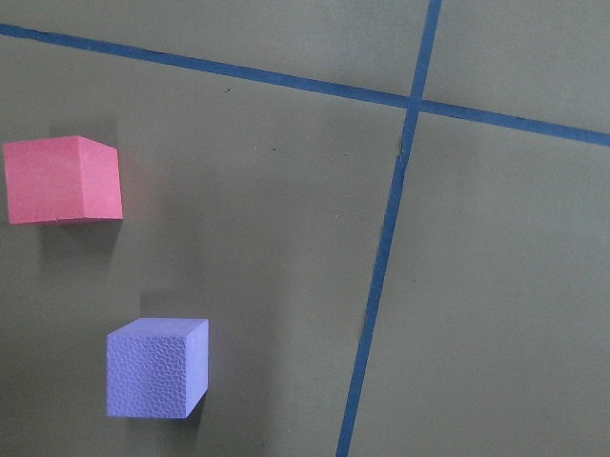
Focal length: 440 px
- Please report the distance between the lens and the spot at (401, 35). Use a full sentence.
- The depth of the spot at (401, 35) is 37.5 cm.
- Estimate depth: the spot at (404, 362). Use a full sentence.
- Measured from the camera, the spot at (404, 362) is 37.3 cm away.
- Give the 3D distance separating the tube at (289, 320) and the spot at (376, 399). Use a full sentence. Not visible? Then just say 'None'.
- None
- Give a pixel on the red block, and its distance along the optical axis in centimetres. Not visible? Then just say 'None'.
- (64, 179), 32.9 cm
